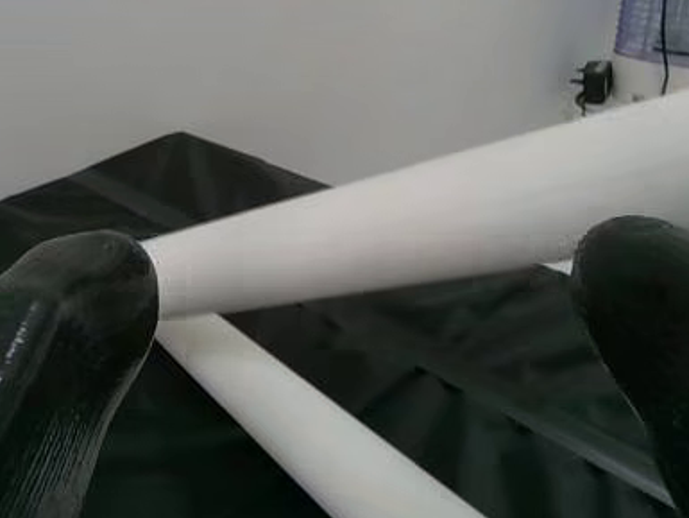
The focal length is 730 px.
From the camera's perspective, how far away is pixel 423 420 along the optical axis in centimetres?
29.9

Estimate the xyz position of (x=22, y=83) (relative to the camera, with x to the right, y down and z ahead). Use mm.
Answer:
(-207, -113, 450)

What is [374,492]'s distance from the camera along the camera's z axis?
227mm

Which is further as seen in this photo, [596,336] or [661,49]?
[661,49]

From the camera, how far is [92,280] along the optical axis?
0.080 meters

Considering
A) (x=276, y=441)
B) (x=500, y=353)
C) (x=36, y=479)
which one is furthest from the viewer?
(x=500, y=353)

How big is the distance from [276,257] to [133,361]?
126 millimetres

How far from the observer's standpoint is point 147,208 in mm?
457

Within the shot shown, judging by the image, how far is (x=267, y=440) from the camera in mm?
252

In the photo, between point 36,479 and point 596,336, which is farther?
point 596,336

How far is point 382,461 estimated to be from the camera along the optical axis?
0.234 m

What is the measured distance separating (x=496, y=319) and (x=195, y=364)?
14.6 cm

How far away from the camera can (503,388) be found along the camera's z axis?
1.020 ft

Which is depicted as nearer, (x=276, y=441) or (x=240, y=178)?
(x=276, y=441)

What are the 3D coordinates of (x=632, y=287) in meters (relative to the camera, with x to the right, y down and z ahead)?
(0.034, 0.003, 0.089)

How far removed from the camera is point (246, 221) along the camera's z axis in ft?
0.744

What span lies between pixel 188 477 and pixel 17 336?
8.52 inches

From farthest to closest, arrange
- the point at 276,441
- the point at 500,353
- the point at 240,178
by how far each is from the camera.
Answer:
1. the point at 240,178
2. the point at 500,353
3. the point at 276,441

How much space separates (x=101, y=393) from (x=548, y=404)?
251mm

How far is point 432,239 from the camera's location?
0.197 m

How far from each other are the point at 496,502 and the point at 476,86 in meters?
0.692

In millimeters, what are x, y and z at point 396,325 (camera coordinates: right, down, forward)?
(24, 31, 347)

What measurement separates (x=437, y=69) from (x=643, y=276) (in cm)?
76.8
